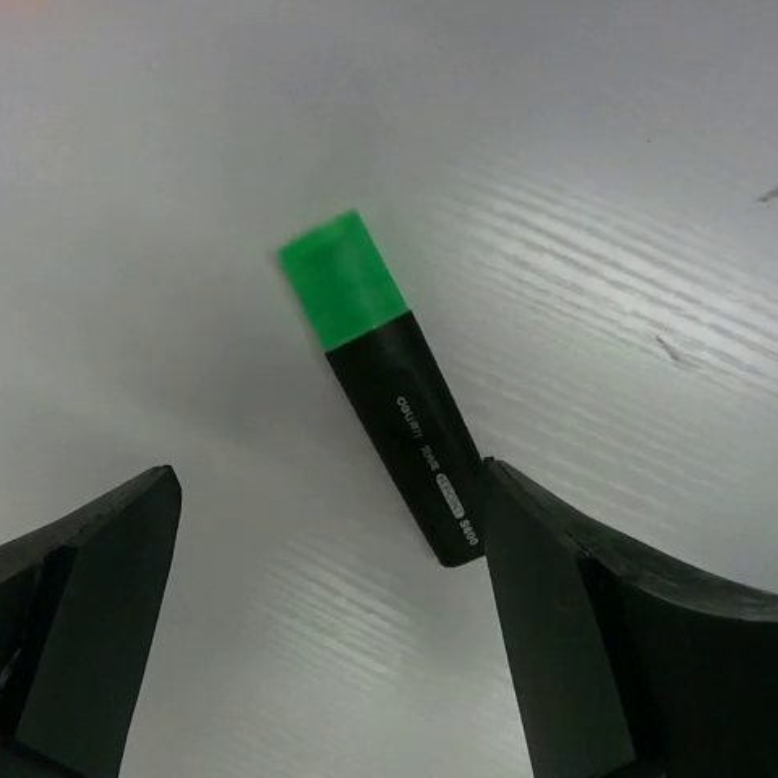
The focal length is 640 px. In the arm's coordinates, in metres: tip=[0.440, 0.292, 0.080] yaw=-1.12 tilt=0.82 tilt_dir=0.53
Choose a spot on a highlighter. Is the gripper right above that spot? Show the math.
Highlighter: pixel (359, 315)
Where the gripper would land: (344, 450)
Error right in the picture ~ 0.005 m
Error up in the picture ~ 0.039 m
Picture right, in the arm's axes = (cos(yaw), sin(yaw)) = (cos(-1.12), sin(-1.12)) = (0.436, -0.900)
Picture up, in the arm's axes = (-sin(yaw), cos(yaw)) = (0.900, 0.436)
Move = error right * picture right + error up * picture up = 0.005 * (0.436, -0.900) + 0.039 * (0.900, 0.436) = (0.037, 0.013) m
New position = tip + move = (0.440, 0.292) + (0.037, 0.013) = (0.477, 0.305) m
Length of the move = sqrt(0.037**2 + 0.013**2) = 0.039 m
Lined up (within 0.02 m)? 0.039 >= 0.02, so no
